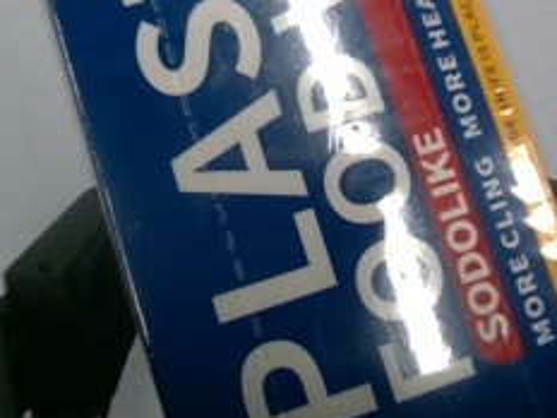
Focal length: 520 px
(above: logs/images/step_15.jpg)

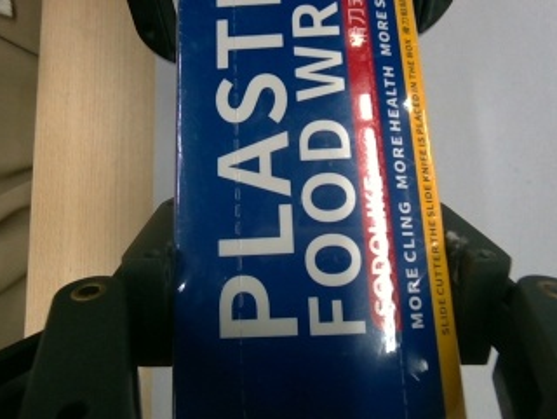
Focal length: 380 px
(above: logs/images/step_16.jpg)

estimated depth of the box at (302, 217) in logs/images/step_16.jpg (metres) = 0.076
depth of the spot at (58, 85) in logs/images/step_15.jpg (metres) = 0.113
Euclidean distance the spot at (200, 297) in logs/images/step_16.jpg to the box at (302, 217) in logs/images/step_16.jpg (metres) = 0.025
